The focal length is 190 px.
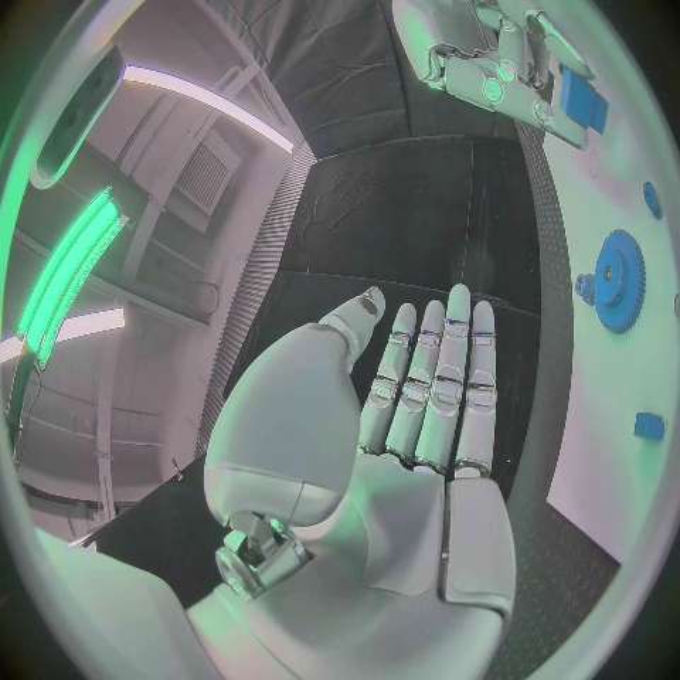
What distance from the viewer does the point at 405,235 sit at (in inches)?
27.27

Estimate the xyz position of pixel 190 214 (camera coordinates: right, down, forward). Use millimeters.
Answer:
(-1448, -961, 1326)

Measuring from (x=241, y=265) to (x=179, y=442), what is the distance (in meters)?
1.520

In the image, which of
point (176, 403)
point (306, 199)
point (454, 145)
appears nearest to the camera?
point (454, 145)

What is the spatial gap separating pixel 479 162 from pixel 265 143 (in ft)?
6.245

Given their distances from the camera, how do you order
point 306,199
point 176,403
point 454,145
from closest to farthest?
point 454,145 < point 306,199 < point 176,403

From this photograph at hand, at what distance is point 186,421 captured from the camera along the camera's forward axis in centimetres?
145.8

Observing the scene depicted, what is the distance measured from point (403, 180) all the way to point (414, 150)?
0.202m

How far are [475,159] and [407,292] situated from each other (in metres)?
0.630

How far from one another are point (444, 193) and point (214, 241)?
6.268ft

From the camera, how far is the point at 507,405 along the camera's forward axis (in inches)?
16.17

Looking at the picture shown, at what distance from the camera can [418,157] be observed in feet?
2.413

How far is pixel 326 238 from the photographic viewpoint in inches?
36.08

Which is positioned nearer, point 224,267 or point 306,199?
point 306,199

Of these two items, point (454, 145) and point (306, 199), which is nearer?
point (454, 145)

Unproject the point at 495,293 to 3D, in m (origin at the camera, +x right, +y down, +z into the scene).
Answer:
(0.483, -0.119, 0.487)

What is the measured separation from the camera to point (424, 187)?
68.9cm

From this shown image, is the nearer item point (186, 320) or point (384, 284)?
point (384, 284)

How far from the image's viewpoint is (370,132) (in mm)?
867

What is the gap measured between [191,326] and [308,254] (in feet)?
4.510

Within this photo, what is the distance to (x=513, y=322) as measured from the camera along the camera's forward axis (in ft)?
1.450

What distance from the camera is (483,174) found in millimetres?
552

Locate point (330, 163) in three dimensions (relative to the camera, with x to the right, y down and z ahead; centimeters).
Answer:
(-8.0, -94.6, 106.9)
